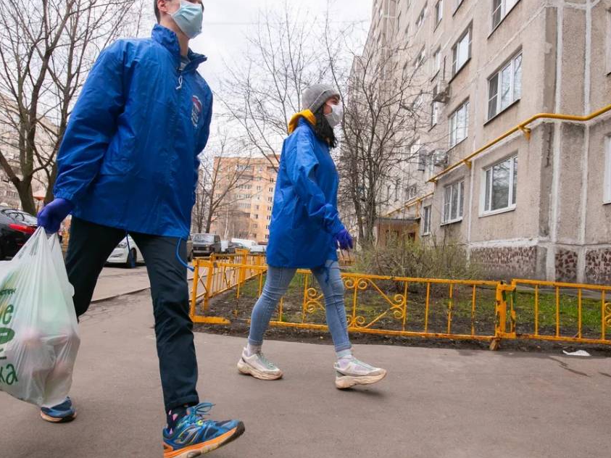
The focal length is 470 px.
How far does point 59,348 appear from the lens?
1.81 metres

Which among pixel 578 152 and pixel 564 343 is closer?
pixel 564 343

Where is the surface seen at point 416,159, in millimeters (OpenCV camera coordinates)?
(3964, -2509, 17005)

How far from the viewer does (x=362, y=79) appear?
460 inches

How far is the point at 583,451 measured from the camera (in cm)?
213

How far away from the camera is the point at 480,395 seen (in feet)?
9.55

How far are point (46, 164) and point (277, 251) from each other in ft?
56.8

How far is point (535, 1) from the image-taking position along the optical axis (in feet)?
34.6

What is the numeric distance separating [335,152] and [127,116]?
446 inches

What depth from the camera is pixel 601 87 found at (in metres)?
9.47

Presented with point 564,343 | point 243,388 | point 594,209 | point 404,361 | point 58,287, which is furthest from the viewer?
point 594,209

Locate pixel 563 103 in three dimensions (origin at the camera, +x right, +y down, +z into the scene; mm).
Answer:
(5283, -2580, 9816)

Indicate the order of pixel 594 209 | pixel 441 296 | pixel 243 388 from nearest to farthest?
pixel 243 388, pixel 441 296, pixel 594 209

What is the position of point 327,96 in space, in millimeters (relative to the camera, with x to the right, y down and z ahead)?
(146, -911, 3227)

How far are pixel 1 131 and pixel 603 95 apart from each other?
19.4m

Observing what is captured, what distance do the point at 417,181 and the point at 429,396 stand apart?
18.5m

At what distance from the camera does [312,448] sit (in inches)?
80.3

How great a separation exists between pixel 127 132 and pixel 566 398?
9.46 feet

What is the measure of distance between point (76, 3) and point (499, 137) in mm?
13777

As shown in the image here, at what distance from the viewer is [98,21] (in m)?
15.9

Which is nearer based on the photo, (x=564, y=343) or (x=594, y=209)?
(x=564, y=343)

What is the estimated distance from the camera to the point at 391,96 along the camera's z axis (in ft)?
37.8

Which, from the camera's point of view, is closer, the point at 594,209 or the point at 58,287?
the point at 58,287
